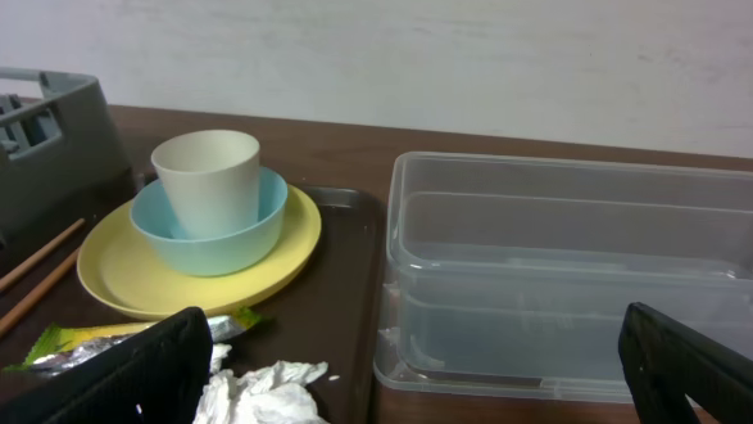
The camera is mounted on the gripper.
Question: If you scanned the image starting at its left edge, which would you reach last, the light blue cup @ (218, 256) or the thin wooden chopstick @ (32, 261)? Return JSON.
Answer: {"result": "the light blue cup"}

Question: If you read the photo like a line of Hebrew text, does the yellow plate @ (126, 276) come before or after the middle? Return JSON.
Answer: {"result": "after"}

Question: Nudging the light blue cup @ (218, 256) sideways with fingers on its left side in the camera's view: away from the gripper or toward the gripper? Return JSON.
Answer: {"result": "toward the gripper"}

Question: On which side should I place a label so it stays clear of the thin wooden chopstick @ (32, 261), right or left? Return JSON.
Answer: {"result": "right"}

